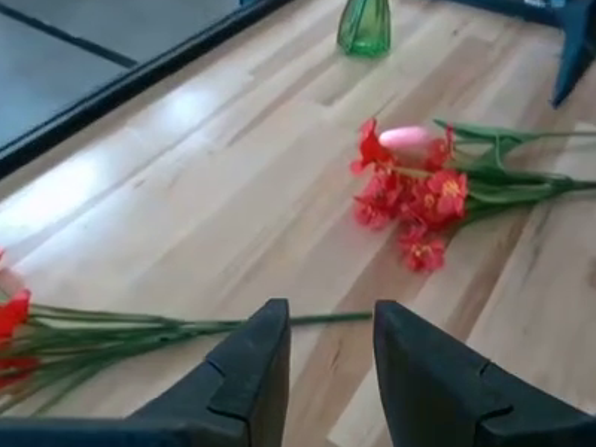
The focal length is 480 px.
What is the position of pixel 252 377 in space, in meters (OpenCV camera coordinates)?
(-0.006, 0.022, 0.068)

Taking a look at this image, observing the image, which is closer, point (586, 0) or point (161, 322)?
point (161, 322)

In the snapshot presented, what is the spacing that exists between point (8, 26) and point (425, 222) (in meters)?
3.00

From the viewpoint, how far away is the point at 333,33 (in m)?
0.64

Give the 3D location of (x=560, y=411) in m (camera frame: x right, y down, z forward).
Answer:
(0.034, 0.024, 0.061)

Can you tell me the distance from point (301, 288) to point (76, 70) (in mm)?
2371

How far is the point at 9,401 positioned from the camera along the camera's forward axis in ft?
0.98

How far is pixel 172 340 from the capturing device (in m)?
0.33

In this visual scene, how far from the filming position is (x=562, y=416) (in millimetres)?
60

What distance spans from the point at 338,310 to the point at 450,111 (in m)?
0.29

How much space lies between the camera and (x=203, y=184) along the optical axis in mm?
443

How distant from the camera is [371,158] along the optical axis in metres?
0.43

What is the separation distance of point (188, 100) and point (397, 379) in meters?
0.49

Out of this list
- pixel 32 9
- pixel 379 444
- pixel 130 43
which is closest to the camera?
pixel 379 444

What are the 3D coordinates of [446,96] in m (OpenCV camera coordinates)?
(0.165, -0.142, 0.545)

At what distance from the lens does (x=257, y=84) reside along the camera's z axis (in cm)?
55.8

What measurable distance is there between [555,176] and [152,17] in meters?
2.76

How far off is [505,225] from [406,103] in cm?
19.0

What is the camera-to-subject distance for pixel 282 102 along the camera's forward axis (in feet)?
1.75

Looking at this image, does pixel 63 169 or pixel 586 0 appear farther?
pixel 63 169

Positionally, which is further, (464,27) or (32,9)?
(32,9)

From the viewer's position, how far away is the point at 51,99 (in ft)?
7.08

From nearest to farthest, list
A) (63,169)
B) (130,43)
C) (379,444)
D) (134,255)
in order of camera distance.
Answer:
1. (379,444)
2. (134,255)
3. (63,169)
4. (130,43)
